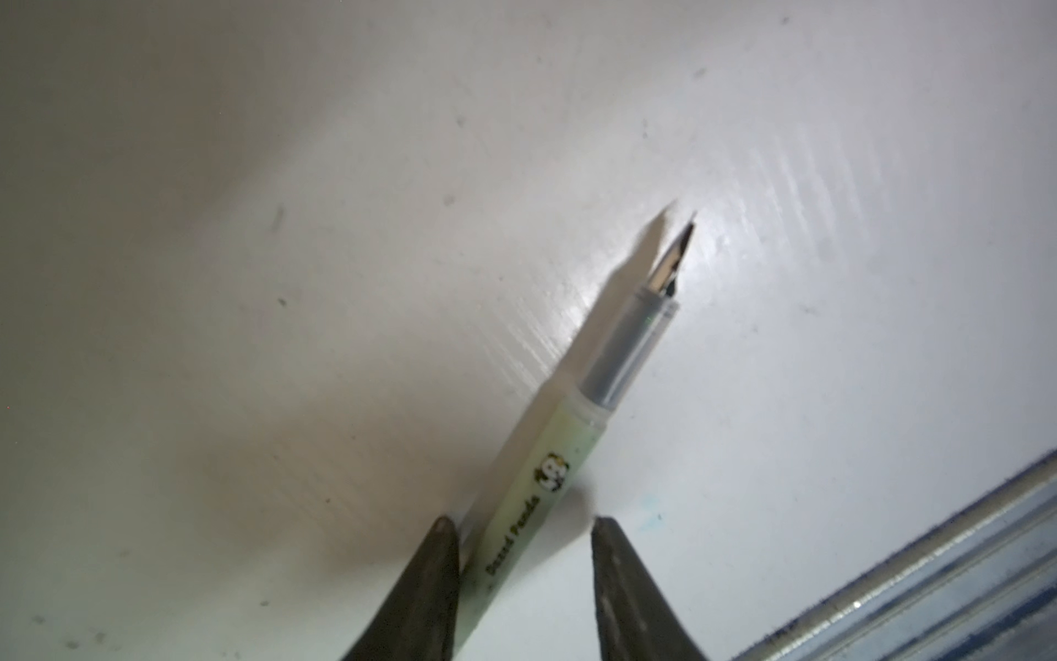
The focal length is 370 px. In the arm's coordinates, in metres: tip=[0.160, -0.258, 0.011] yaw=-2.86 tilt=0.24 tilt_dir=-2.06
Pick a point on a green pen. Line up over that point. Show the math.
Green pen: at (549, 475)
Where the gripper would land: (525, 542)
Offset right in the image ≈ 0.005 m
Offset up in the image ≈ 0.020 m
Image right, in the arm's axes = (cos(yaw), sin(yaw)) = (cos(-2.86), sin(-2.86)) = (-0.961, -0.278)
Image up, in the arm's axes = (-sin(yaw), cos(yaw)) = (0.278, -0.961)
Move = offset right × image right + offset up × image up = 0.005 × (-0.961, -0.278) + 0.020 × (0.278, -0.961) = (0.001, -0.021) m
Goal = tip + move = (0.160, -0.258) + (0.001, -0.021) = (0.161, -0.279) m
Length of the move = √(0.001² + (-0.021)²) = 0.021 m
Lined up already (within 0.02 m)? 0.021 ≥ 0.02, so no
